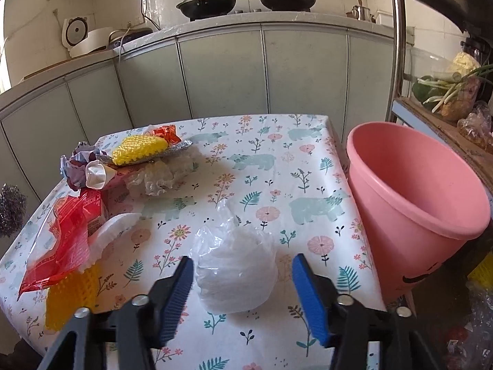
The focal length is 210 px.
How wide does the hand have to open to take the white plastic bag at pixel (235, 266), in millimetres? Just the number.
60
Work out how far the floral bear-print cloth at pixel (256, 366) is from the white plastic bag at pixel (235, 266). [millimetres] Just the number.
69
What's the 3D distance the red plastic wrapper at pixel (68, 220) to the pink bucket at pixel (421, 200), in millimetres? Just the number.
516
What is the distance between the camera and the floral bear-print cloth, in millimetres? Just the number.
105
